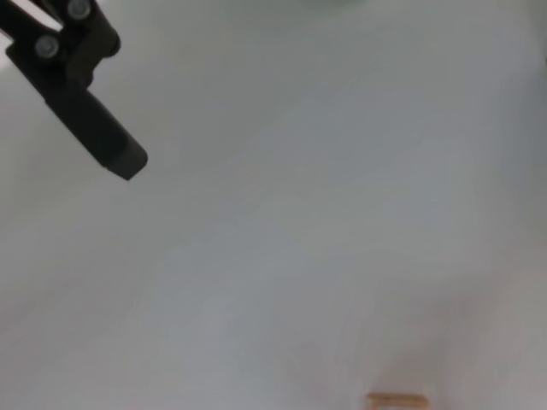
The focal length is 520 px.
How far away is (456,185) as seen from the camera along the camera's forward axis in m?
0.206

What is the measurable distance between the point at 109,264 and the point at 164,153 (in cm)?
5.1

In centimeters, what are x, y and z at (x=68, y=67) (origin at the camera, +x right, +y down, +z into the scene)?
(-4.4, -2.9, 10.9)

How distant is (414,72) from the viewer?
21.5 centimetres

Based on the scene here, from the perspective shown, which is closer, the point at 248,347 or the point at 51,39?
the point at 51,39

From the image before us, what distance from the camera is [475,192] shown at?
0.205m

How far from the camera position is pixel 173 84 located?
225mm

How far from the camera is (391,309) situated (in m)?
0.201

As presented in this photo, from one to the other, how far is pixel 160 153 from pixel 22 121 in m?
0.064

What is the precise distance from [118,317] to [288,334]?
69 millimetres

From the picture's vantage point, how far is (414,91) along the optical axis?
0.214m

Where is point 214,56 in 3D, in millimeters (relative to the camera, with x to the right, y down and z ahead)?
(-28, -65, 225)

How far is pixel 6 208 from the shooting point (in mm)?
223

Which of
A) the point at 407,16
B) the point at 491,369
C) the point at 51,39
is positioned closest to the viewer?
the point at 51,39

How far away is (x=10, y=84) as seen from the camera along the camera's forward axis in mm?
233

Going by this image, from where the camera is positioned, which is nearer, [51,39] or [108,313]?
[51,39]

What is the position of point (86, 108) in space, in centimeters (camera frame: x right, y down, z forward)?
(-4.0, -2.0, 11.0)

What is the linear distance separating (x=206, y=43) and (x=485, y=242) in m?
0.142

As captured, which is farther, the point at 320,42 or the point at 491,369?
the point at 320,42

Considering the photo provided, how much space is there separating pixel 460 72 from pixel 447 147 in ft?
0.106

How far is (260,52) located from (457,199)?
0.103m

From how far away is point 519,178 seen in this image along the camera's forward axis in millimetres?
204

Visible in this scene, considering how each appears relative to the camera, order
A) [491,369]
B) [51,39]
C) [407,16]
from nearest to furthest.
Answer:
1. [51,39]
2. [491,369]
3. [407,16]
